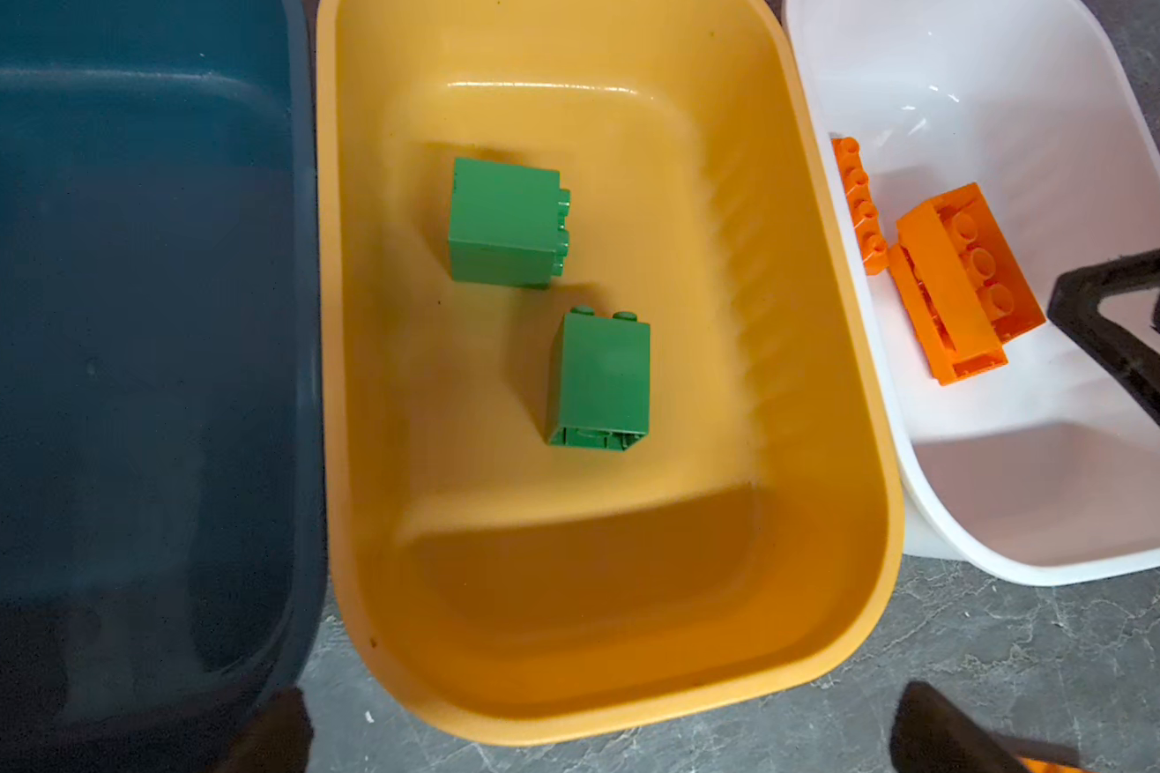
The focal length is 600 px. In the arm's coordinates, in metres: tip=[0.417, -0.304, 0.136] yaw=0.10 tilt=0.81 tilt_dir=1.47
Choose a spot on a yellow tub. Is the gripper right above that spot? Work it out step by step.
Yellow tub: pixel (568, 591)
Where the gripper would land: (532, 665)
Offset right in the picture ≈ 0.016 m
Offset up in the picture ≈ 0.019 m
Picture right, in the arm's axes = (cos(yaw), sin(yaw)) = (cos(0.10), sin(0.10)) = (0.995, 0.100)
Picture up, in the arm's axes = (-sin(yaw), cos(yaw)) = (-0.100, 0.995)
Move = offset right × picture right + offset up × picture up = 0.016 × (0.995, 0.100) + 0.019 × (-0.100, 0.995) = (0.014, 0.021) m
New position = tip + move = (0.417, -0.304) + (0.014, 0.021) = (0.431, -0.283) m
Distance to move = √(0.014² + 0.021²) = 0.025 m
Lined up (within 0.02 m)? 0.025 ≥ 0.02, so no
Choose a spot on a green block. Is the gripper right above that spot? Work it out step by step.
Green block: pixel (510, 205)
Where the gripper would land: (532, 665)
Offset right in the picture ≈ -0.013 m
Offset up in the picture ≈ 0.143 m
Picture right, in the arm's axes = (cos(yaw), sin(yaw)) = (cos(0.10), sin(0.10)) = (0.995, 0.100)
Picture up, in the arm's axes = (-sin(yaw), cos(yaw)) = (-0.100, 0.995)
Move = offset right × picture right + offset up × picture up = -0.013 × (0.995, 0.100) + 0.143 × (-0.100, 0.995) = (-0.027, 0.141) m
New position = tip + move = (0.417, -0.304) + (-0.027, 0.141) = (0.390, -0.163) m
Distance to move = √((-0.027)² + 0.141²) = 0.144 m
Lined up (within 0.02 m)? 0.144 ≥ 0.02, so no
